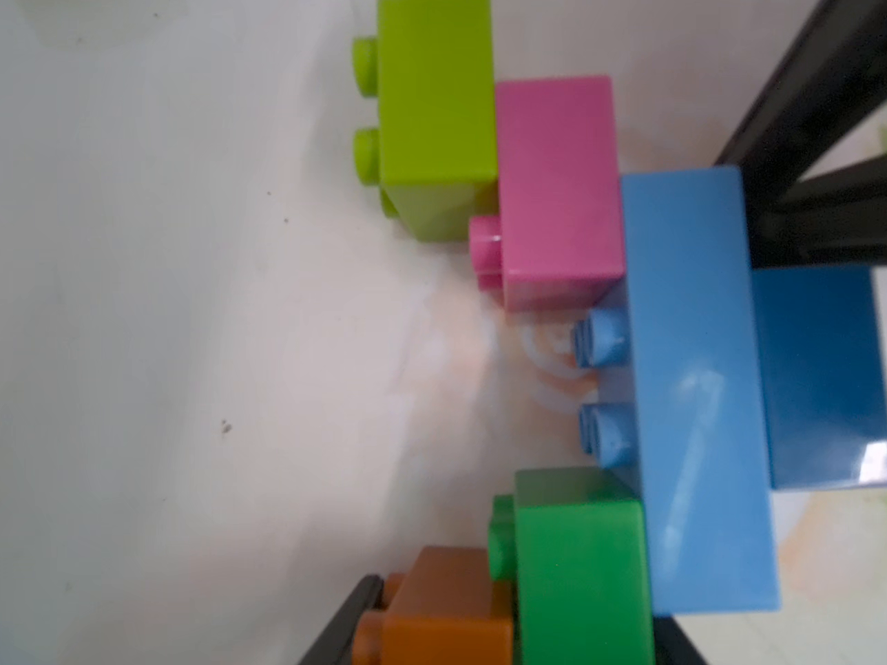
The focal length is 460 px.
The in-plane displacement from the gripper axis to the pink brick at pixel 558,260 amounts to 0.4 inches to the right and 2.5 inches up.
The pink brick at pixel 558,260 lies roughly 2.6 inches from the fingertips.
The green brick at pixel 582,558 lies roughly 1.2 inches from the fingertips.
